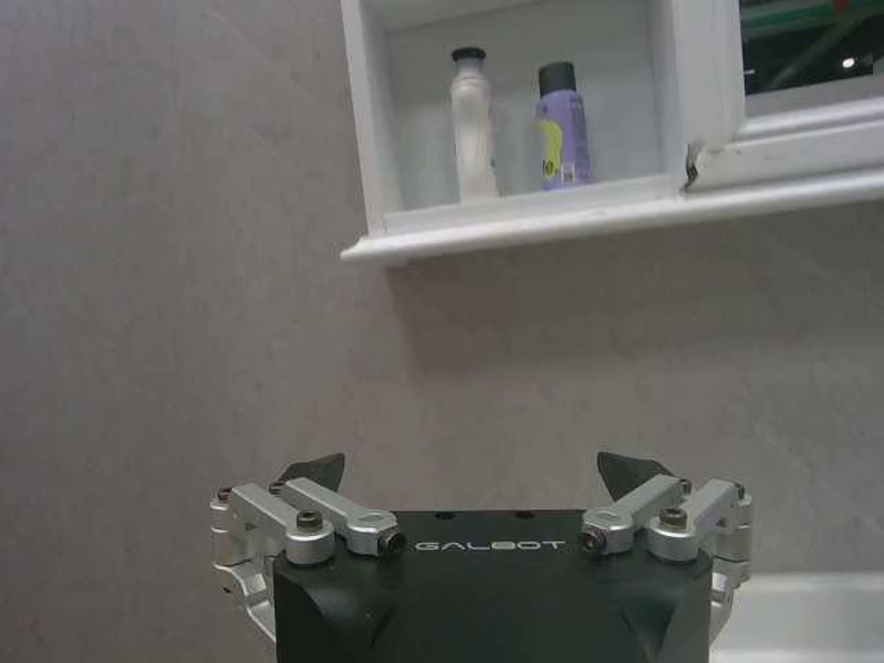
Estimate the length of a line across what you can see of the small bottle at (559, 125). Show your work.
True span ≈ 4.0 cm
Opposite edges: (540, 127), (584, 124)
Apparent span = √((584 - 540)² + (127 - 124)²) = 44 px
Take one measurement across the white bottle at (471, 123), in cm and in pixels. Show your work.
True span ≈ 3.4 cm
Opposite edges: (453, 125), (490, 122)
Apparent span = √((490 - 453)² + (125 - 122)²) = 37 px
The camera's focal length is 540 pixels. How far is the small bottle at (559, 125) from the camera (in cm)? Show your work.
Distance from the camera = focal length × true span / apparent span = 540 × 4.0 / 44 = 49.1 cm
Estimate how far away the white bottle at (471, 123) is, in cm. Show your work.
Distance from the camera = focal length × true span / apparent span = 540 × 3.4 / 37 = 49.6 cm
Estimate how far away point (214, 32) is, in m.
0.601
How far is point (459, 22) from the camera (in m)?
0.544
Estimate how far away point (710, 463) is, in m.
0.550
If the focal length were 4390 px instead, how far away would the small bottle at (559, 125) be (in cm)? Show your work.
Distance from the camera = focal length × true span / apparent span = 4390 × 4.0 / 44 = 399.1 cm
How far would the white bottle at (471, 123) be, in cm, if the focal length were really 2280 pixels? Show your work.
Distance from the camera = focal length × true span / apparent span = 2280 × 3.4 / 37 = 209.5 cm
